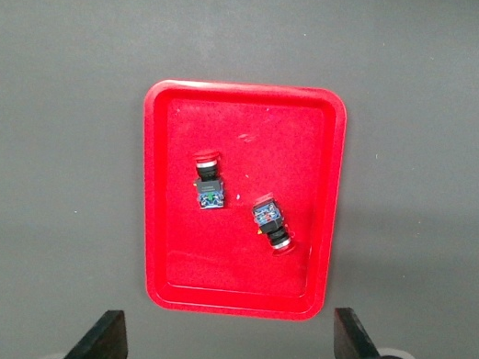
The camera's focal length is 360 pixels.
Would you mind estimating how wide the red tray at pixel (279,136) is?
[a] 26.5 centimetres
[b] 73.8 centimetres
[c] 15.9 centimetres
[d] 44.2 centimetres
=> [a]
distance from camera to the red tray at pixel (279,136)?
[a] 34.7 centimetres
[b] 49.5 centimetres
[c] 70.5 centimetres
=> [b]
